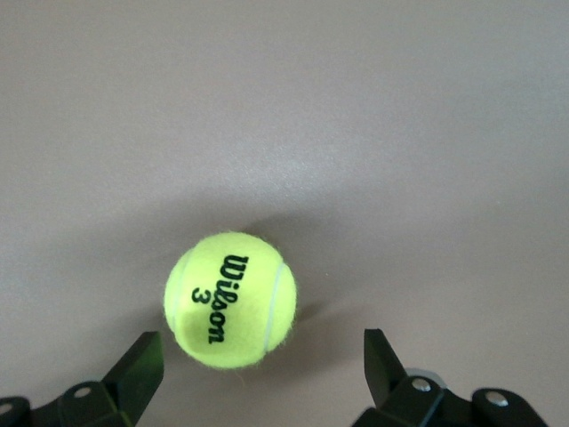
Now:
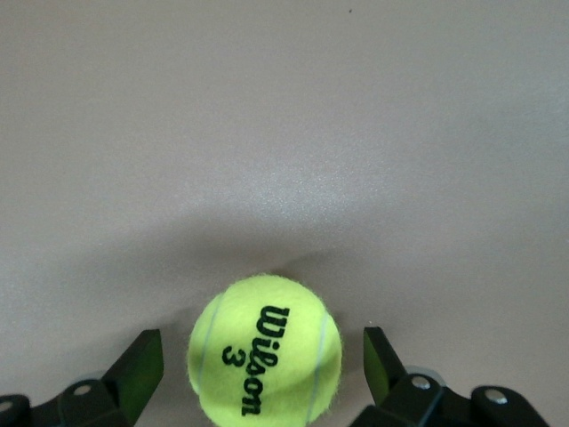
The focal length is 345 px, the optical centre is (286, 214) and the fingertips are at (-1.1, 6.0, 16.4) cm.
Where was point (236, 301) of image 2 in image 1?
[204, 252]
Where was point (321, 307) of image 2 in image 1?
[278, 257]
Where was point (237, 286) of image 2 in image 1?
[206, 241]
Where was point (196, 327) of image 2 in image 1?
[171, 276]
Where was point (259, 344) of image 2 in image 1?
[222, 285]
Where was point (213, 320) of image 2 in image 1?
[184, 268]
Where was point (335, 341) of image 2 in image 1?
[289, 285]
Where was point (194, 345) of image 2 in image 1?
[169, 290]
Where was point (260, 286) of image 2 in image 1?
[224, 239]
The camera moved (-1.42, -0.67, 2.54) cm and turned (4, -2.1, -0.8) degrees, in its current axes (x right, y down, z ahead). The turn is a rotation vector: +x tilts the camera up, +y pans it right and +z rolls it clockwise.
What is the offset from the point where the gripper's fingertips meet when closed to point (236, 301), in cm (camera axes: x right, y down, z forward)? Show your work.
In image 1: (204, 252)
Lens distortion: small
Corrected for the turn = (204, 252) rotated by (-4, 2.1, 0.8) degrees = (216, 275)
Parallax in y = 275 - 301 = -26 px
Pixels from centre = 275 - 214 = 61 px
Depth = (focal length × move down - pixels from centre × move ahead) / parallax = (345 × (-0.67) - 61 × 2.54) / (-26) = (-231.15 - 154.94) / (-26) = -386.09 / (-26) = 14.8 cm
Right of the camera = (x - centre x) × depth / focal length = (236 - 286) × 14.8 / 345 = -2.1 cm
Down from the camera = (y - centre y) × depth / focal length = (301 - 214) × 14.8 / 345 = 3.7 cm
Offset = (right, down, depth) - fingertips = (-2.1, 3.7, 14.8) - (-1.1, 6.0, 16.4) = (-1.0, -2.3, -1.6) cm
If I closed now, would that point be between the fingertips? no
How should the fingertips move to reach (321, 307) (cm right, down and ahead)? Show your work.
In image 1: (278, 257)
Lens distortion: small
Corrected for the turn = (278, 257) rotated by (-4, 2.1, 0.8) degrees = (290, 282)
Parallax in x = 290 - 321 = -31 px
Pixels from centre = 290 - 286 = 4 px
Depth = (focal length × move right - pixels from centre × move ahead) / parallax = (345 × (-1.42) - 4 × 2.54) / (-31) = (-489.9 - 10.16) / (-31) = -500.06 / (-31) = 16.1 cm
Right of the camera = (x - centre x) × depth / focal length = (321 - 286) × 16.1 / 345 = 1.6 cm
Down from the camera = (y - centre y) × depth / focal length = (307 - 214) × 16.1 / 345 = 4.3 cm
Offset = (right, down, depth) - fingertips = (1.6, 4.3, 16.1) - (-1.1, 6.0, 16.4) = (2.7, -1.7, -0.3) cm
If I closed now, would that point be between the fingertips? maybe
